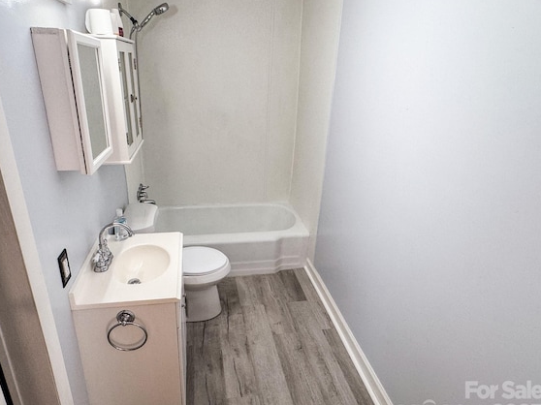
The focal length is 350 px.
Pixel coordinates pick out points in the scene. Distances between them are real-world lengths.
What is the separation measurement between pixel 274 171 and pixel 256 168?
0.18 m

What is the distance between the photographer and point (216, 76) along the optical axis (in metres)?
2.87

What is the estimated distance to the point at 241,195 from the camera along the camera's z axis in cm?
334

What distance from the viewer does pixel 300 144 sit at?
3058 mm

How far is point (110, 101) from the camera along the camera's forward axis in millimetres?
1558

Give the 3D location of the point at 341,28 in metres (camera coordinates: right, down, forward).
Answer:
(0.43, -1.05, 2.14)

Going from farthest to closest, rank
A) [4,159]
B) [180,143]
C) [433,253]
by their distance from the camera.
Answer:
[180,143] → [433,253] → [4,159]

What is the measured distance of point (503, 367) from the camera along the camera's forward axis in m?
1.10

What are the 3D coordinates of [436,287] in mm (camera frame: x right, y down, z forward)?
(636, 326, 1370)

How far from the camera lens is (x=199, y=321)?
7.55 ft

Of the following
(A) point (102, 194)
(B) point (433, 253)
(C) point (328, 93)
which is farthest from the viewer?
(C) point (328, 93)

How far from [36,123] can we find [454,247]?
1424 millimetres

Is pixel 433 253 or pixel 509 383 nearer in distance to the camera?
pixel 509 383

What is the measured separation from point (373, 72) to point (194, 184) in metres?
1.94

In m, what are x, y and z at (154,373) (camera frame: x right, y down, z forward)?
(-0.49, 0.72, 1.45)

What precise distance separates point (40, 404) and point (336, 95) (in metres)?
2.09

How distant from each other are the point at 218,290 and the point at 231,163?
3.82 feet

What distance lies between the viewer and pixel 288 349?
2107 millimetres

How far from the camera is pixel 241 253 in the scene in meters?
2.77

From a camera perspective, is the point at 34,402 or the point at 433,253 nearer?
the point at 34,402

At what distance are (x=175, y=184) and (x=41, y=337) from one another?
2248 mm

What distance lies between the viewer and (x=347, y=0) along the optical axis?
2.04 m

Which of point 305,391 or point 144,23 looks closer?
point 305,391
